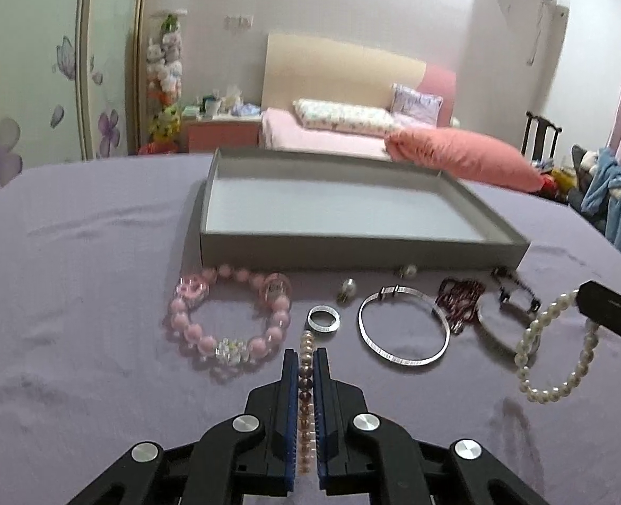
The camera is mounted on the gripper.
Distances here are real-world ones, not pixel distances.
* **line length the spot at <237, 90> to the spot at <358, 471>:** 224.0 centimetres
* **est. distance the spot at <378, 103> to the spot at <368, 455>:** 239.1 centimetres
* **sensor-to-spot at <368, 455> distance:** 6.5 centimetres
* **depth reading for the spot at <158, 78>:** 163.6 centimetres
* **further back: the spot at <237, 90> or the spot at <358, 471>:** the spot at <237, 90>
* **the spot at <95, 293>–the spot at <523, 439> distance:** 30.0 centimetres
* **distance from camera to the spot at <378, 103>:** 213.0 centimetres
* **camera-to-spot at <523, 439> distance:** 14.4 centimetres
